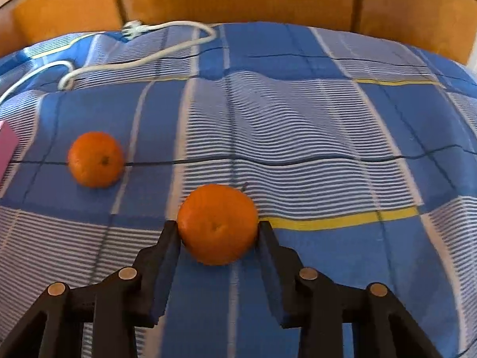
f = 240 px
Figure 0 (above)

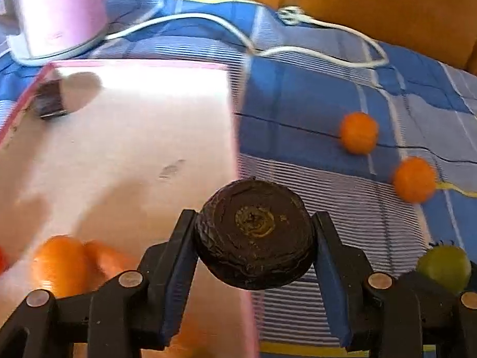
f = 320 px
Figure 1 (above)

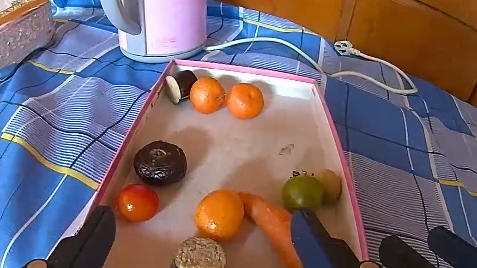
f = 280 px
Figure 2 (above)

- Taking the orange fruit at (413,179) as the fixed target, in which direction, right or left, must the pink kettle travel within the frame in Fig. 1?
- right
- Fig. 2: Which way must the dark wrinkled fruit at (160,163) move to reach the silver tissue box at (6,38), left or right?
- left
